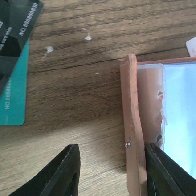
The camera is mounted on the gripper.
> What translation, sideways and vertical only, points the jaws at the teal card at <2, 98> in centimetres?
8.2 cm left, 1.2 cm up.
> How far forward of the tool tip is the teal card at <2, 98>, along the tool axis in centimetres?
4.4 cm.
